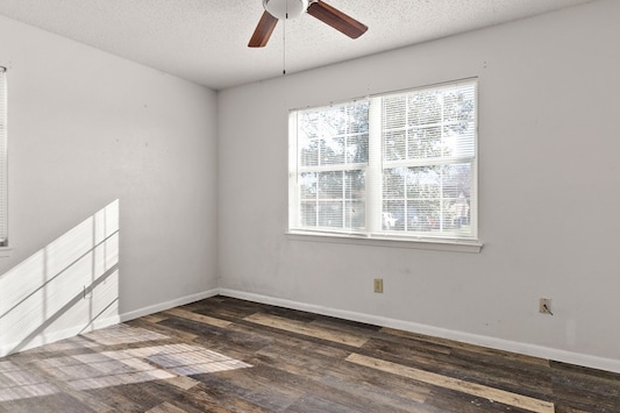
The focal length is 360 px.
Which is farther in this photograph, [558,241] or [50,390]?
[558,241]

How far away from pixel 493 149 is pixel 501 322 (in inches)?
55.5

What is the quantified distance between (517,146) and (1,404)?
3.92 m

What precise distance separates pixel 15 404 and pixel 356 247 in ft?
9.14

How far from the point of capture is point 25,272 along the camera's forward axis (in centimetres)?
294

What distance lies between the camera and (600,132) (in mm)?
2603

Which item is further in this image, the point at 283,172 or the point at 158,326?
the point at 283,172

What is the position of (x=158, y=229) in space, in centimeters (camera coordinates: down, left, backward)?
(26, 167, -401)

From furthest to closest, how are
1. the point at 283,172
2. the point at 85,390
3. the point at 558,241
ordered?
1. the point at 283,172
2. the point at 558,241
3. the point at 85,390

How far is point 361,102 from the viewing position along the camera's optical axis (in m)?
3.66

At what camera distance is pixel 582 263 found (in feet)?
8.77

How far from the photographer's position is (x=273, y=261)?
4238mm

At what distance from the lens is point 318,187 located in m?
3.99

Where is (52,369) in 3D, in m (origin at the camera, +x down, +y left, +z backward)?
(1.17, 1.85, -2.61)

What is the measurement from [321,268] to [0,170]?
2.91m

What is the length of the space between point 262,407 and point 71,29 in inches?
129

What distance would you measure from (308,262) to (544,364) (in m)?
2.24

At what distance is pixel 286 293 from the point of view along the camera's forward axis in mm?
4135

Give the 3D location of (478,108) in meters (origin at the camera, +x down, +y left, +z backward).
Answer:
(-0.82, -1.41, -3.05)

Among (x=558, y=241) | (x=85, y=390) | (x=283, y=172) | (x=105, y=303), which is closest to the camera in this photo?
(x=85, y=390)

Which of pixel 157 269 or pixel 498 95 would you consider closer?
pixel 498 95

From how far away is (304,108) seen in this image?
4.01 m

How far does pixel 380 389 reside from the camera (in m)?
2.33
